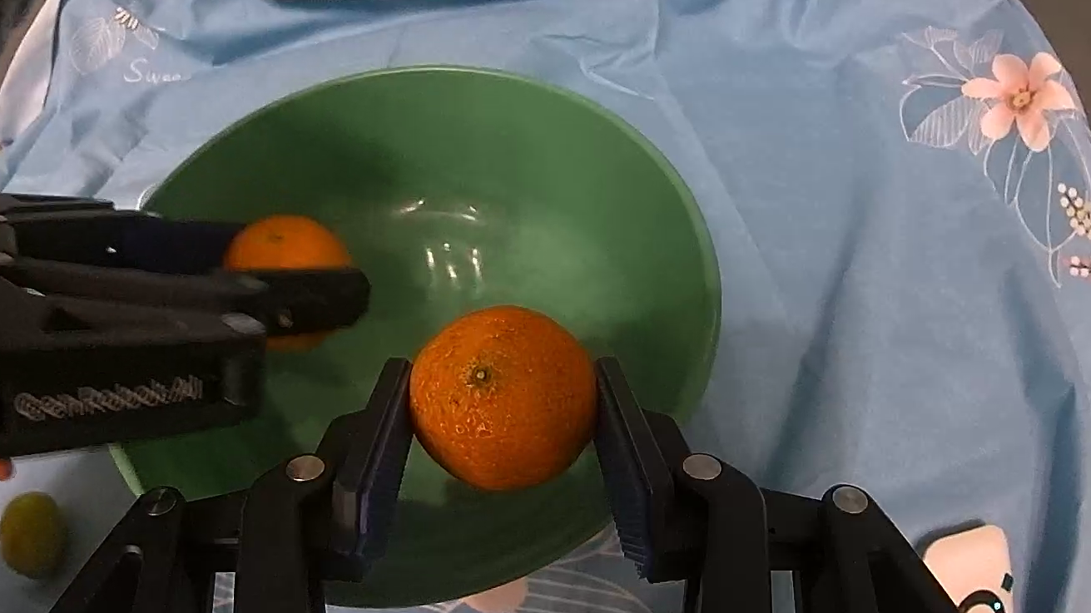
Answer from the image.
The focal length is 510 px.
Between the green bowl and the smaller orange at x=282, y=241, the one more in the foreground is the smaller orange.
The width of the larger orange at x=504, y=383 is 4 cm.
The larger orange at x=504, y=383 appears at a camera distance of 10 cm.
